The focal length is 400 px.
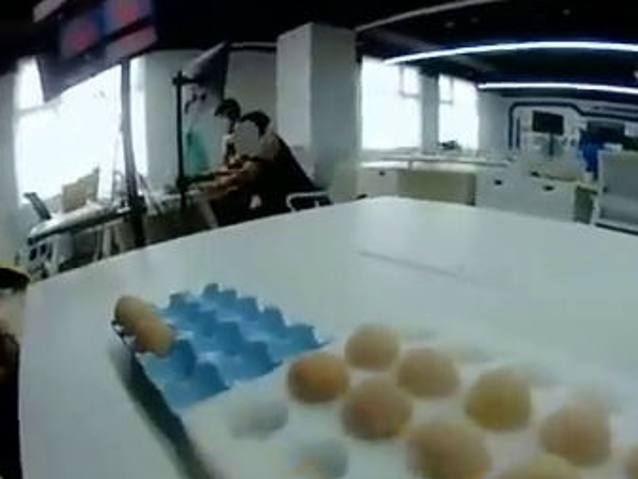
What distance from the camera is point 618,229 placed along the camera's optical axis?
1995 mm

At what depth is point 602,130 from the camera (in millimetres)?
4336

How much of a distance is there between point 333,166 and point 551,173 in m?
2.80

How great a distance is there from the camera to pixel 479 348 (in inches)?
10.95

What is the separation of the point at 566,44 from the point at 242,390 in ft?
18.04

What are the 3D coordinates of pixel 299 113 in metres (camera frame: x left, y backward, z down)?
(0.281, -4.622, -1.511)

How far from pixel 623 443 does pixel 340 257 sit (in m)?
0.57

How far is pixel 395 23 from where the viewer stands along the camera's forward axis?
468.5 cm

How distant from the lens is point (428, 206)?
3.764ft

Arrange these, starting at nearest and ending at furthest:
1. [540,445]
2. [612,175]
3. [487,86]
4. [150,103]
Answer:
[540,445] → [612,175] → [150,103] → [487,86]

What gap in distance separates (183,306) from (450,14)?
195.40 inches

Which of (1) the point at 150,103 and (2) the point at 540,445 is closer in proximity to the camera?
(2) the point at 540,445

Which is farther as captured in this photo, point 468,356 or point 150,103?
point 150,103

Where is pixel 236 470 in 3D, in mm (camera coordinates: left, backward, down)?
(50, -185, 119)

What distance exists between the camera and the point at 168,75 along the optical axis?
176.73 inches

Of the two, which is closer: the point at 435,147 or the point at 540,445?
the point at 540,445

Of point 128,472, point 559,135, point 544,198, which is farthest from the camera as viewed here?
point 559,135

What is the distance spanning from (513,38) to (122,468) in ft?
18.95

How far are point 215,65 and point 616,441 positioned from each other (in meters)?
2.15

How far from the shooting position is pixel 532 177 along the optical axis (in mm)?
2452

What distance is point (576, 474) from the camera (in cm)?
12.1

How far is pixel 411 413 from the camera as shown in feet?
0.66

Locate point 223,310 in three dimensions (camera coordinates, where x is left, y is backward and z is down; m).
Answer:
(0.099, -0.396, 0.069)
